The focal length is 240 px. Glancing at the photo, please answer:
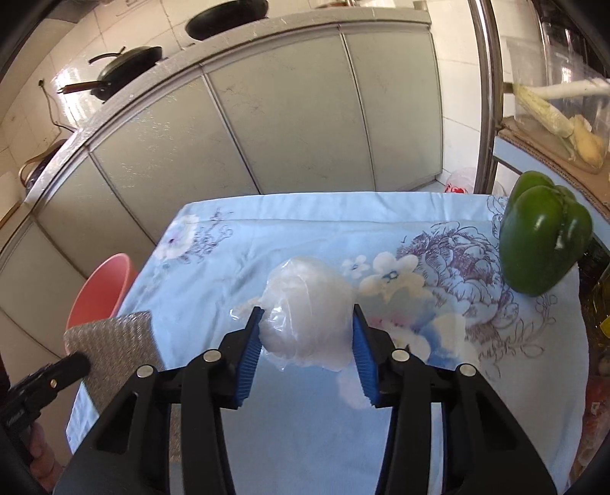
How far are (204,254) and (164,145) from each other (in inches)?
17.72

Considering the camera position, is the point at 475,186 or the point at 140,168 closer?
the point at 475,186

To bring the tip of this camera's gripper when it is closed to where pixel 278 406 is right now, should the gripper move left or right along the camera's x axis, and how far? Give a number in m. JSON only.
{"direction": "left", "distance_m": 0.020}

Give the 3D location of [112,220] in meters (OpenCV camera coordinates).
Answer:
(-0.611, -0.096, 0.552)

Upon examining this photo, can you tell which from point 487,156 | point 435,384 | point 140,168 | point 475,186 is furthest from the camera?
point 140,168

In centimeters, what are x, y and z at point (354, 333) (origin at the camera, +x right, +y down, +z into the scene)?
(2.4, 4.0, 10.8)

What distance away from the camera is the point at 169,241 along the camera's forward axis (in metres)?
0.30

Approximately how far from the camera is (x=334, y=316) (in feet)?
0.35

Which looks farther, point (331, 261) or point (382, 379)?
point (331, 261)

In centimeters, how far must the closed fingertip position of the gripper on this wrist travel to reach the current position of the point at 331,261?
8.3

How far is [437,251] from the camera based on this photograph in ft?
0.57

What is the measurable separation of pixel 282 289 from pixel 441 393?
85 millimetres

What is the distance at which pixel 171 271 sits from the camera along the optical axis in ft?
0.86

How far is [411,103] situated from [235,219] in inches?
29.80

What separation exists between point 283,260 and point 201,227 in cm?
14.7

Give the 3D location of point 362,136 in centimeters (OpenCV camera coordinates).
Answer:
(18.4, -37.3, 68.4)

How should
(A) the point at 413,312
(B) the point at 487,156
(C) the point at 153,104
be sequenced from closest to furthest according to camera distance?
(A) the point at 413,312 → (B) the point at 487,156 → (C) the point at 153,104

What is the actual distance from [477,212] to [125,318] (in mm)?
412

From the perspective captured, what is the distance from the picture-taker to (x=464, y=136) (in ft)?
2.17

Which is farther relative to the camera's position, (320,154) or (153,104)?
(320,154)

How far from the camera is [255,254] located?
237mm

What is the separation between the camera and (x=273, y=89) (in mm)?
509

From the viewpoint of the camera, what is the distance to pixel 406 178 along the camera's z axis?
0.86m

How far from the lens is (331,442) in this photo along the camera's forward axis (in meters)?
0.11

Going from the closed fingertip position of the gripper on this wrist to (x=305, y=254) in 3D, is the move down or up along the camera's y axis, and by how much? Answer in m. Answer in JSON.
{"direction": "up", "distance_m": 0.033}

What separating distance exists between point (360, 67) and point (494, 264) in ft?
2.20

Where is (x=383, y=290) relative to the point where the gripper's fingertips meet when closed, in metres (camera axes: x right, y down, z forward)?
(0.060, -0.006, 0.045)
